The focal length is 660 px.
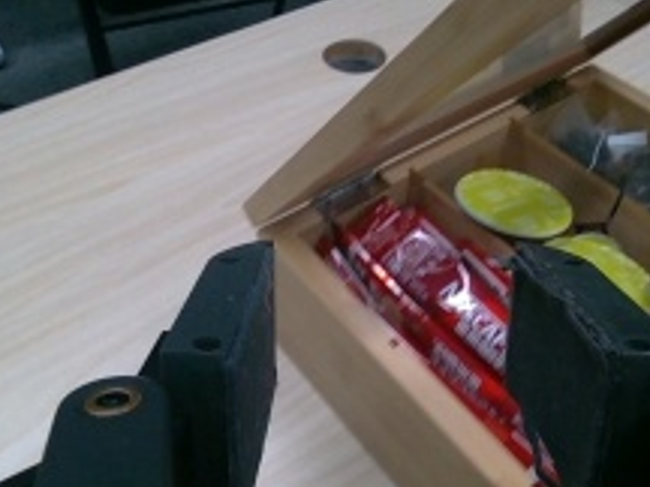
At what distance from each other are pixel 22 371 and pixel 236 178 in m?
0.169

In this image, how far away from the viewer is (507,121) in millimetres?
337

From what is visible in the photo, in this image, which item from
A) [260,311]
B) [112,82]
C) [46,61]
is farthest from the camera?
[46,61]

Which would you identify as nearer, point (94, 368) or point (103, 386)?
point (103, 386)

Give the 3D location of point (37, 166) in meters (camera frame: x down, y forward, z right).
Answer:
(-0.049, 0.424, -0.184)

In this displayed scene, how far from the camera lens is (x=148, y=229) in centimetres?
38.6

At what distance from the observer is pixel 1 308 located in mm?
347

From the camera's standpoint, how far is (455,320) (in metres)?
0.248

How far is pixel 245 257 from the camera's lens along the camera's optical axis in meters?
0.101

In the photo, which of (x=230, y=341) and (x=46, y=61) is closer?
(x=230, y=341)

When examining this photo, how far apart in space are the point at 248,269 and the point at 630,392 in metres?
0.053

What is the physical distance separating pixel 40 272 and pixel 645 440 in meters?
0.348

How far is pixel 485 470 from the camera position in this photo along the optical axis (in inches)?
8.27

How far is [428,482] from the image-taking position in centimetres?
25.1

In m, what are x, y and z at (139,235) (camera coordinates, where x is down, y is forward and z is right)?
(-0.004, 0.382, -0.107)

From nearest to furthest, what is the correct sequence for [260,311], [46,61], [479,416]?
[260,311]
[479,416]
[46,61]

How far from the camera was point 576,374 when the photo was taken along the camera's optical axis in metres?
0.079

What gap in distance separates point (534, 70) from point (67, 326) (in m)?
0.277

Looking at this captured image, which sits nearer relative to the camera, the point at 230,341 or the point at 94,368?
the point at 230,341

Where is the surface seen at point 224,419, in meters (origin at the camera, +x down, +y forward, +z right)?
(0.020, 0.073, -0.011)

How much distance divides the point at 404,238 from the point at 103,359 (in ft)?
0.536

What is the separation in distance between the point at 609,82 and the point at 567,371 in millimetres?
329

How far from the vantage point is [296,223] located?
0.933ft
